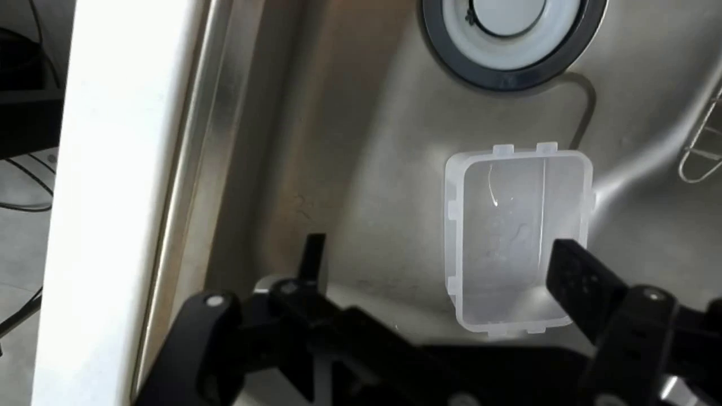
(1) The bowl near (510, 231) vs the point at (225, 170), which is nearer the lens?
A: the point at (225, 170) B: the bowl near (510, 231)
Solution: A: the point at (225, 170)
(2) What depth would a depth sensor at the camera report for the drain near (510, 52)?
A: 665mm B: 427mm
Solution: B: 427mm
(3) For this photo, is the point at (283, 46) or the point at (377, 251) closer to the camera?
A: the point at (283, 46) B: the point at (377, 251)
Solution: A: the point at (283, 46)
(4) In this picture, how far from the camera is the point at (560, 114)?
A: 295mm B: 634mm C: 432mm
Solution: C: 432mm
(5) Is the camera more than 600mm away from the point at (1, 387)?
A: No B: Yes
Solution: B: Yes
